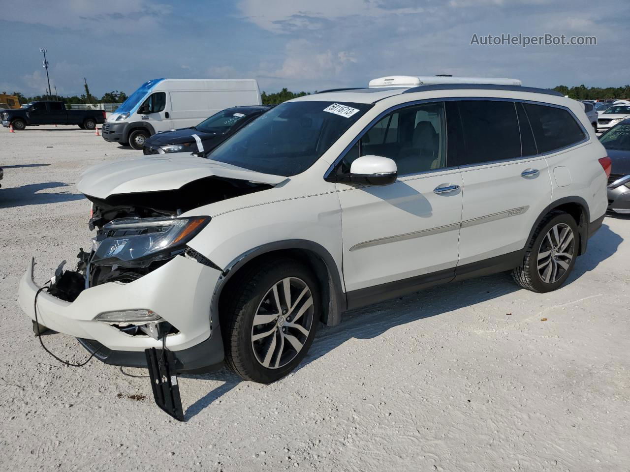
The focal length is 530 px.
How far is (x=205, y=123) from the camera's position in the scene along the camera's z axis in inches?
549

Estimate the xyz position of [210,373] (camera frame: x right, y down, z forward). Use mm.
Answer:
(-709, 935, 3580)

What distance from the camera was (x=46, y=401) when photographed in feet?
10.6

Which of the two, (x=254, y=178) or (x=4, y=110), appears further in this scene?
(x=4, y=110)

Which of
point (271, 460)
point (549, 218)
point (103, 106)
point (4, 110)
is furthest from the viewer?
point (103, 106)

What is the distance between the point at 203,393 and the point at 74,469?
2.85 ft

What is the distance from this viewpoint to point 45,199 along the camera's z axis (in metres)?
9.27

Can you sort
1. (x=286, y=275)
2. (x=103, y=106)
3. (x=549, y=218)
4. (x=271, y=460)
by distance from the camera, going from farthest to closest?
(x=103, y=106)
(x=549, y=218)
(x=286, y=275)
(x=271, y=460)

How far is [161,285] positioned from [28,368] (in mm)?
1477

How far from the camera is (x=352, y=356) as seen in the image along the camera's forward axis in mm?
3801

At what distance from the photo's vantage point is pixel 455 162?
4.09m

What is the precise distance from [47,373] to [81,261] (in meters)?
0.80

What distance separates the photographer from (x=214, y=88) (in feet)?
60.5

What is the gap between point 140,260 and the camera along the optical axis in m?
2.89

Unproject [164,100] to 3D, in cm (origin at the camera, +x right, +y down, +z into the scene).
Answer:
(-506, -455, 1772)

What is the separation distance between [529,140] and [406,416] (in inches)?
108

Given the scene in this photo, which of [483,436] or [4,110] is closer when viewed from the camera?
[483,436]

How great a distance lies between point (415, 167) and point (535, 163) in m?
1.35

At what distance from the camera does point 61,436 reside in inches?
114

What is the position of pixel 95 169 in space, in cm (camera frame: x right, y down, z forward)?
(-153, -46, 369)

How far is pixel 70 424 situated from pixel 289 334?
1381mm

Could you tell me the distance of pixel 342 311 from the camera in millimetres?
3658

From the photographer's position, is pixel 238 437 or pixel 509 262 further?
pixel 509 262
